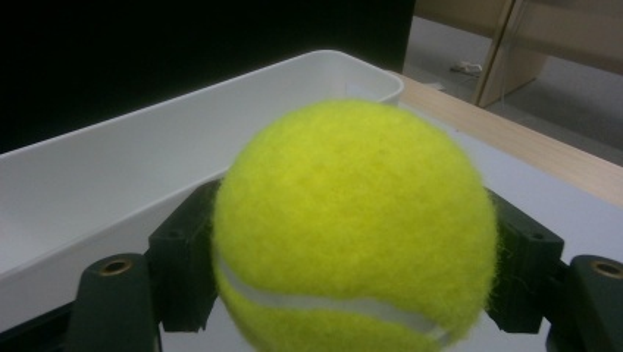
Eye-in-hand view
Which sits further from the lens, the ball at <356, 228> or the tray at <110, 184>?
The tray.
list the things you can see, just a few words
tennis ball, black gripper fingers, white tray, table
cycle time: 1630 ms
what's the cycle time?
the cycle time is 1630 ms.
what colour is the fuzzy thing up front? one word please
yellow
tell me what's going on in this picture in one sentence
a black gripper is holding a tennis ball over a table, with a white plastic tray behind it.
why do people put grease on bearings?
grease cuts down friction and wear so the bearing turns smoothly and lasts longer.
